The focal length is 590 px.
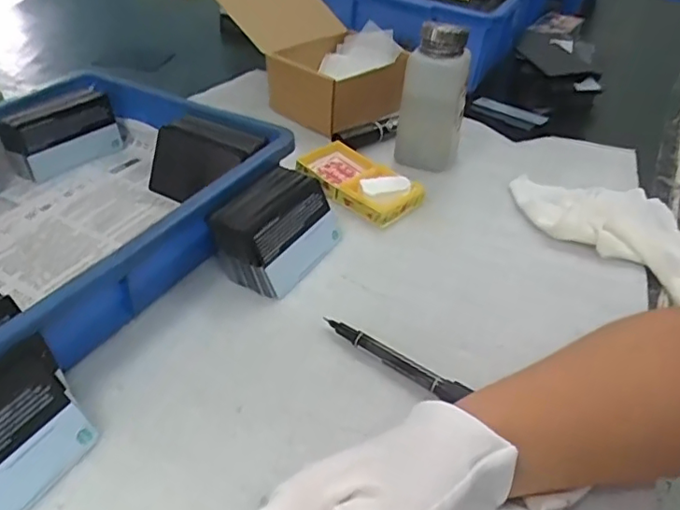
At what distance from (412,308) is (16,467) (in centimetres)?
25.6

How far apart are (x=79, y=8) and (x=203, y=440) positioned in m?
1.000

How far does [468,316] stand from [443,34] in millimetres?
227

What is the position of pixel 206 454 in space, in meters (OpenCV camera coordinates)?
(-0.070, 0.106, 0.310)

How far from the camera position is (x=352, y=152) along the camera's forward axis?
533mm

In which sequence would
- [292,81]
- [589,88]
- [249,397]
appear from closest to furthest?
[249,397] < [292,81] < [589,88]

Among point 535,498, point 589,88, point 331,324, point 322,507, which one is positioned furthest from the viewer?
point 589,88

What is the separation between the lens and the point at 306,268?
16.81 inches

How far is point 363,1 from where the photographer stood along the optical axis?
2.082 ft

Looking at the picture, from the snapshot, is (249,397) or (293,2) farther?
(293,2)

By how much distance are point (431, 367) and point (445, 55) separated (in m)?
0.268

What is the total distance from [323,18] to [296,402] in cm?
48.3

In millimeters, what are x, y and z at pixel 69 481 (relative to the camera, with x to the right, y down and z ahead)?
(-138, 115, 299)

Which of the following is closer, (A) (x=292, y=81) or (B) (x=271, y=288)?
(B) (x=271, y=288)

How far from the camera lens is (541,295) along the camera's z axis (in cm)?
42.7

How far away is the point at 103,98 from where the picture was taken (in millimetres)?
516

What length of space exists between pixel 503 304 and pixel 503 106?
0.328m

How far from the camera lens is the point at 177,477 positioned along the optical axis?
11.78 inches

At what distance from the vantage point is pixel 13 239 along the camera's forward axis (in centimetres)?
44.3

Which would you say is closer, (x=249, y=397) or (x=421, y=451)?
(x=421, y=451)

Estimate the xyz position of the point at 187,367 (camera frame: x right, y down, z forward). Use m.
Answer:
(-0.093, 0.069, 0.359)

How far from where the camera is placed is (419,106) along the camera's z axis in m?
0.520

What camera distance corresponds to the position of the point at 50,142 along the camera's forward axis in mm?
498
